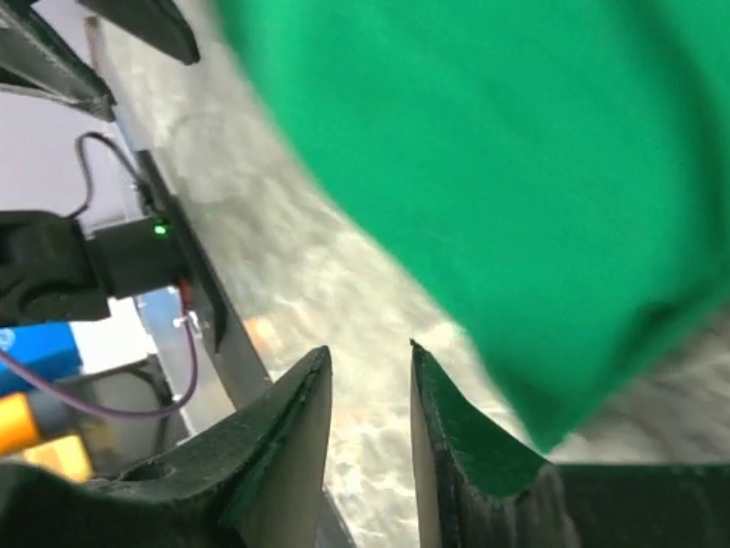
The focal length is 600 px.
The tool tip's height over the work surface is 4.0cm.
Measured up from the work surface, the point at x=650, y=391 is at 0.0cm.
